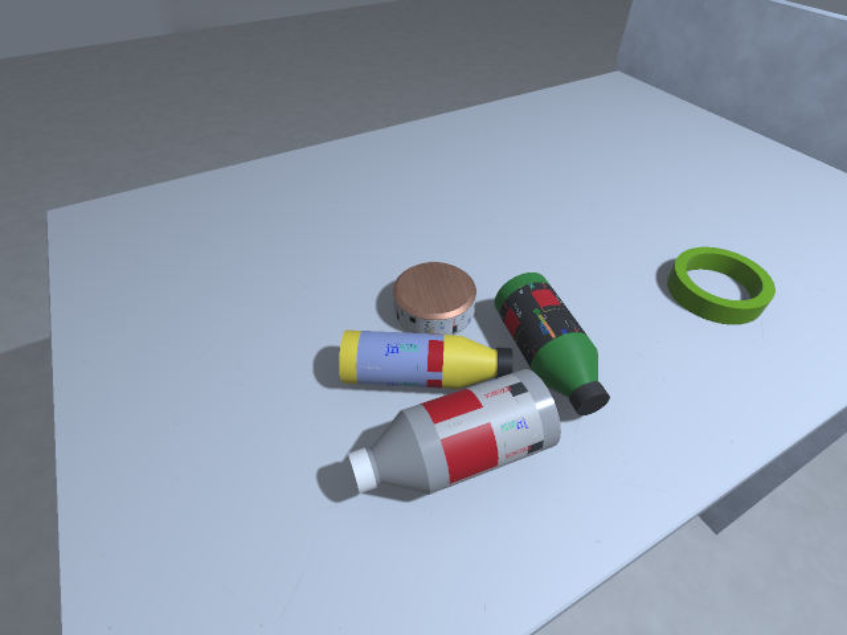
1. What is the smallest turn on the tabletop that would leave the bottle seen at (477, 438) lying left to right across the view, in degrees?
21 deg
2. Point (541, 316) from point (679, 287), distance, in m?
0.192 m
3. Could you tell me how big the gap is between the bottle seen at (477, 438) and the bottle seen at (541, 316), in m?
0.020 m
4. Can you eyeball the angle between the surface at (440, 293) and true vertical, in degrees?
90 deg
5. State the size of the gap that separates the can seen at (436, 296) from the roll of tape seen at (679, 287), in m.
0.221 m
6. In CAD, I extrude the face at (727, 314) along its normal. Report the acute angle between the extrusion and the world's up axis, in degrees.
89 deg
